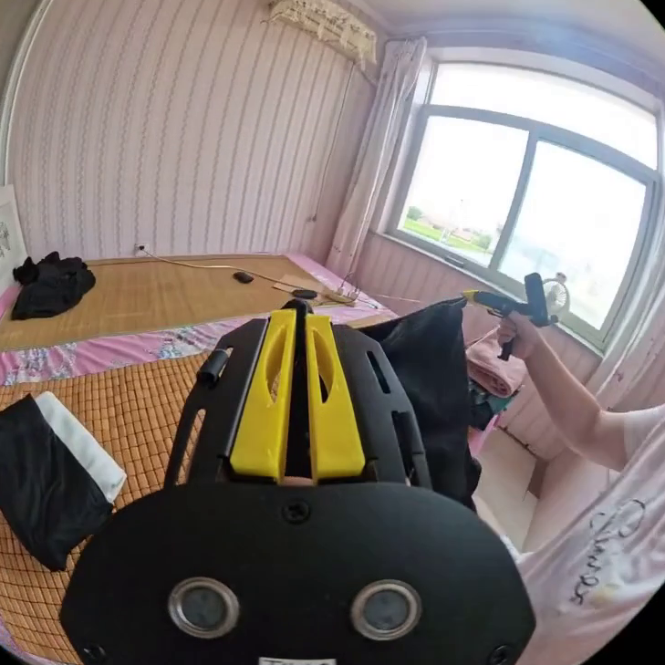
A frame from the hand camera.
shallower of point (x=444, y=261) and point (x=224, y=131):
point (x=224, y=131)
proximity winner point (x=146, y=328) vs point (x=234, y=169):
point (x=146, y=328)
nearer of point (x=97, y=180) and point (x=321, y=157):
point (x=97, y=180)
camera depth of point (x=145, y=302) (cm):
114
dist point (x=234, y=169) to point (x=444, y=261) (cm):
198
